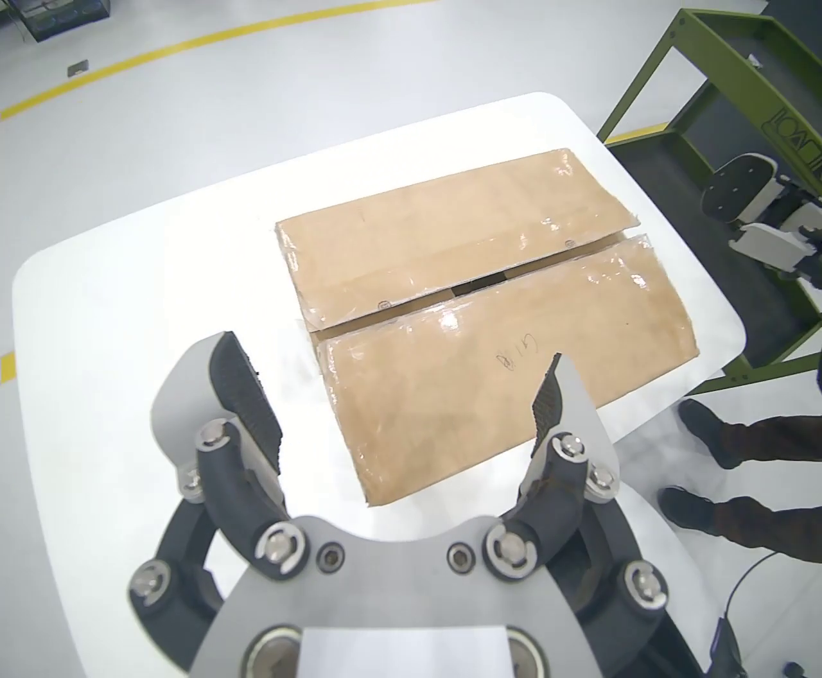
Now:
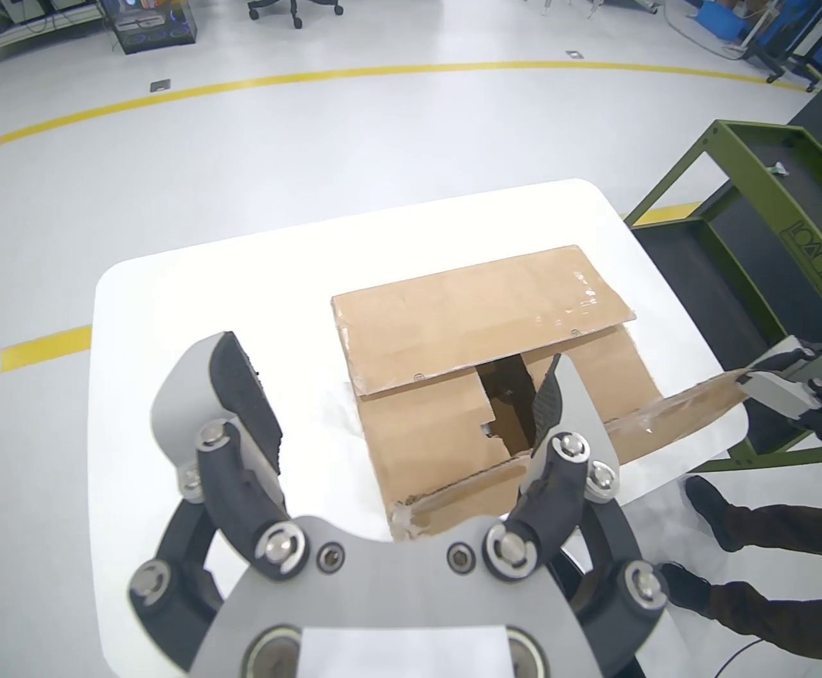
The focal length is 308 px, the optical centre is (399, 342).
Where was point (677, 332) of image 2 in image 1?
[662, 247]
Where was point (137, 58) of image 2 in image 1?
[50, 43]
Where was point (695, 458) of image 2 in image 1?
[691, 383]
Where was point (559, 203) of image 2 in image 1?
[522, 120]
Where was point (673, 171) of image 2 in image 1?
[641, 74]
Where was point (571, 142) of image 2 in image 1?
[531, 71]
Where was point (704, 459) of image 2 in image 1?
[699, 381]
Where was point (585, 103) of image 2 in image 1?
[542, 27]
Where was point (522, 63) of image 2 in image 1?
out of view
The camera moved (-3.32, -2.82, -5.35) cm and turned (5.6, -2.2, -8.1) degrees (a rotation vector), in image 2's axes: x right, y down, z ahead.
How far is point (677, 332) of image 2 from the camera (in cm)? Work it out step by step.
Match in image 1: (662, 247)
Lens distortion: too large to triangulate
Estimated depth ≈ 53.5 cm
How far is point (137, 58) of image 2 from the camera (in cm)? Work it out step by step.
Match in image 1: (50, 43)
Lens distortion: too large to triangulate
Estimated depth ≈ 174.2 cm
